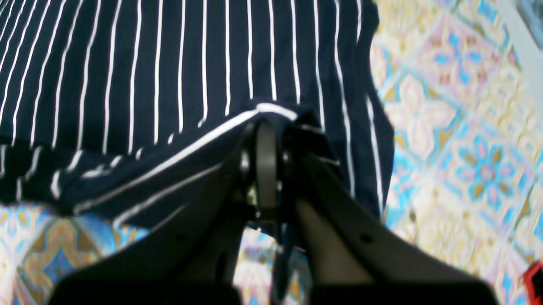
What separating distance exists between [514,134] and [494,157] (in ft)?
0.132

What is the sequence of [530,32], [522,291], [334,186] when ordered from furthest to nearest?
1. [530,32]
2. [522,291]
3. [334,186]

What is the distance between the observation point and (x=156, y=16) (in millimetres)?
276

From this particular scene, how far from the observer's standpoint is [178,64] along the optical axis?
0.868 feet

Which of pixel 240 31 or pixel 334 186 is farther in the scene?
pixel 240 31

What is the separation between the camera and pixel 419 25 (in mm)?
283

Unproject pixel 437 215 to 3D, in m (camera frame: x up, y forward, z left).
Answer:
(-0.064, 0.235, -0.168)

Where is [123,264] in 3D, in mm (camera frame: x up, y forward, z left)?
(-24, 49, 31)

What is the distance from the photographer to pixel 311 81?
0.263 m

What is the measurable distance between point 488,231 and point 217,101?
1.020 feet

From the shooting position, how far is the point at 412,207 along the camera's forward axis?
23.6 centimetres

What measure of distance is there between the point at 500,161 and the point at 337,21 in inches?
9.45

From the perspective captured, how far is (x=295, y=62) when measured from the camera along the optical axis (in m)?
0.268

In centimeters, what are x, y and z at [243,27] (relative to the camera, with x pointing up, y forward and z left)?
(14.9, 27.6, 3.4)

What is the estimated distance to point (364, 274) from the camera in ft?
0.167

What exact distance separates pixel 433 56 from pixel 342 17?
118mm

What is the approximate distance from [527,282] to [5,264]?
1.676 feet

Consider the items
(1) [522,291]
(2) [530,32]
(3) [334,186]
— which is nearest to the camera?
(3) [334,186]

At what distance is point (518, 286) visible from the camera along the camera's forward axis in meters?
0.220

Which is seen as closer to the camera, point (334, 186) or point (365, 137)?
point (334, 186)

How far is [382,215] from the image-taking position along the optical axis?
23.4cm

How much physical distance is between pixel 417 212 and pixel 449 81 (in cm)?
15.9

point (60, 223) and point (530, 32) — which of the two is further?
point (530, 32)
